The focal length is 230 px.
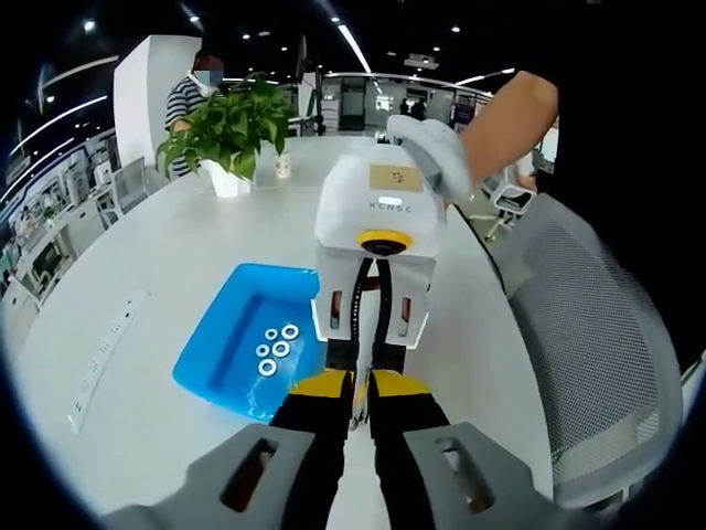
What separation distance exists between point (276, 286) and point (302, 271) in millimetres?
47

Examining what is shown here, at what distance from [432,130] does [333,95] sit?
6411 millimetres

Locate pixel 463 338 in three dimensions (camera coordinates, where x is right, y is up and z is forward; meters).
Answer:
(0.128, -0.088, 0.249)

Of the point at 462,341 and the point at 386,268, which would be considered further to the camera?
the point at 462,341

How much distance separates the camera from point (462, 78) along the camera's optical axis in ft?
13.094

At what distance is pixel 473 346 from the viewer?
23.9 cm

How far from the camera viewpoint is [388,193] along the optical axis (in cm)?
9.7

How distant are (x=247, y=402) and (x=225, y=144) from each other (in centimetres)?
54.1

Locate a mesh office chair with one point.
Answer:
[597, 331]

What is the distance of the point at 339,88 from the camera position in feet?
15.385

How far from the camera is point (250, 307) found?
272 millimetres

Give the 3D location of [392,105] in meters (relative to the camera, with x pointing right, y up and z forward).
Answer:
(0.889, 4.046, 4.851)

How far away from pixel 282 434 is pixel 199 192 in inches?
33.08

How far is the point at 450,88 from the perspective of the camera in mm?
4278

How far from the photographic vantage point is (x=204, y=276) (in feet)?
1.046

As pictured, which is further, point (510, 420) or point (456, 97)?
point (456, 97)

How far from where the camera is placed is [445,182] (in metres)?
0.111

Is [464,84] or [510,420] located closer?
[510,420]
